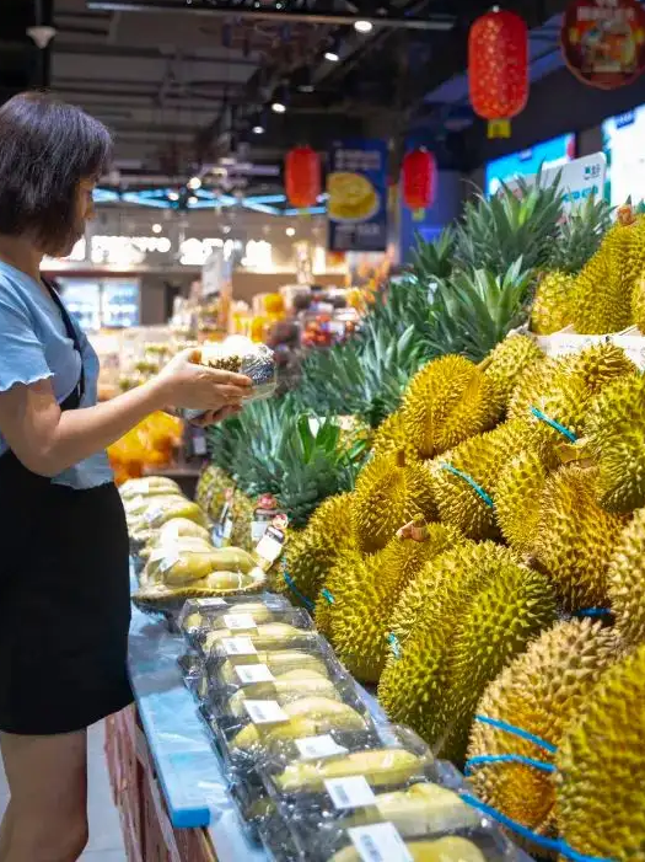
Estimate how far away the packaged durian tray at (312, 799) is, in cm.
147.3
